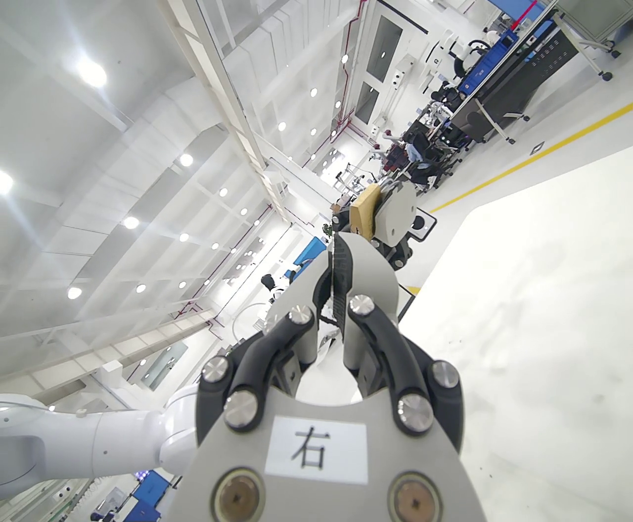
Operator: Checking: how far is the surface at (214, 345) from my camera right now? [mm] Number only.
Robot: 6923
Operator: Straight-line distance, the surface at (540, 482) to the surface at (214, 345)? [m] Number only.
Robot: 7.960
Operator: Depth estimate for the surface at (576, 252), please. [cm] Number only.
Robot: 27.3
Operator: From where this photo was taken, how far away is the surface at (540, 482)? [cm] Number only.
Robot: 16.6
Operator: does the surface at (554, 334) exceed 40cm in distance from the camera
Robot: no
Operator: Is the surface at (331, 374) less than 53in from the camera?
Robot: no
